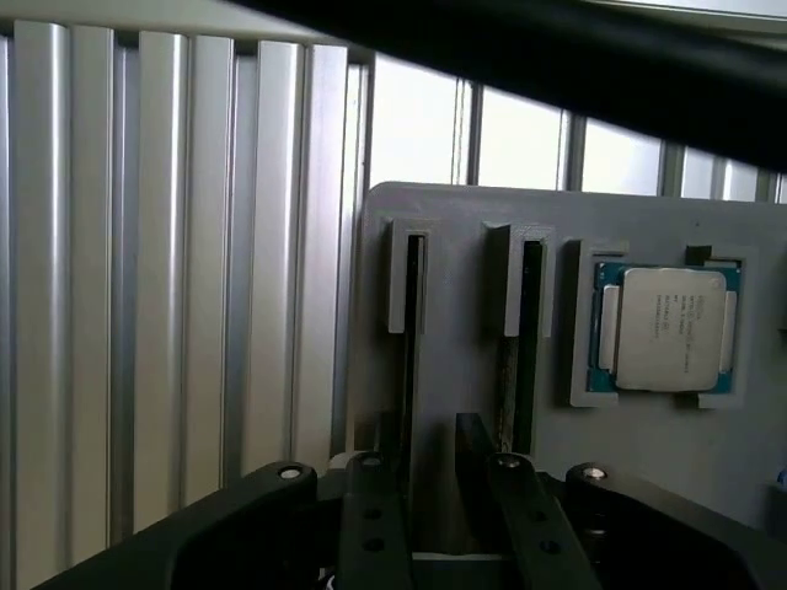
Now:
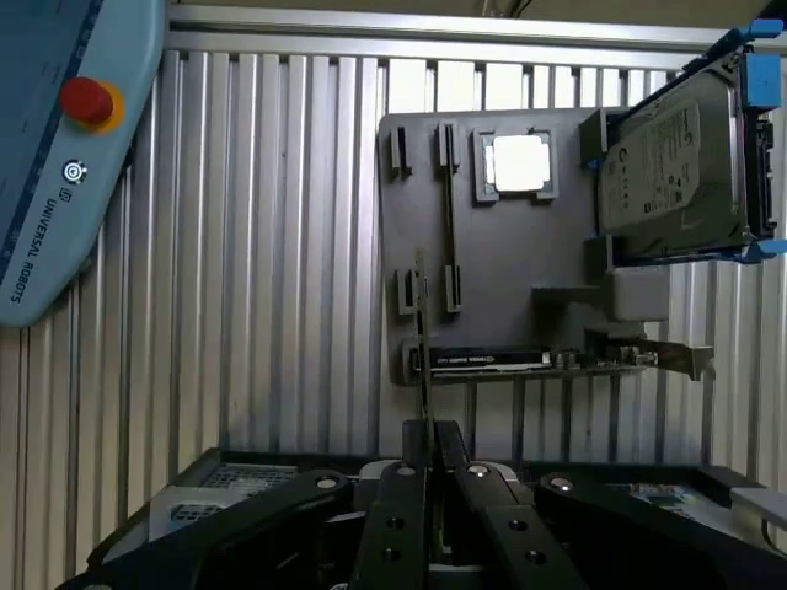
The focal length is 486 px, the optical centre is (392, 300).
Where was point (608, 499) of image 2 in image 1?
on the gripper
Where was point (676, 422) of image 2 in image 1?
out of view
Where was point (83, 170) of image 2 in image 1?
out of view
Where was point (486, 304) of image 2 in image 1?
out of view
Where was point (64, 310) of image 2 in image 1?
out of view
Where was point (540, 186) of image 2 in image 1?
[709, 383]
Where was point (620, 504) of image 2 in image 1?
on the gripper
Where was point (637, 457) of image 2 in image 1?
out of view
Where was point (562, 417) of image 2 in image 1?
out of view
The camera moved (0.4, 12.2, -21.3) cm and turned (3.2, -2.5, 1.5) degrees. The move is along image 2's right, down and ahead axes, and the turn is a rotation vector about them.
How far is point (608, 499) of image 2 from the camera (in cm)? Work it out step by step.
Same point in image 1: it moves with the camera, so can't triangulate
Depth by eye ≈ 9.5 cm
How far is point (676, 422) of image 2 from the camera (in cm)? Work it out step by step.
Same point in image 1: out of view, so can't triangulate
Depth by eye ≈ 40.0 cm
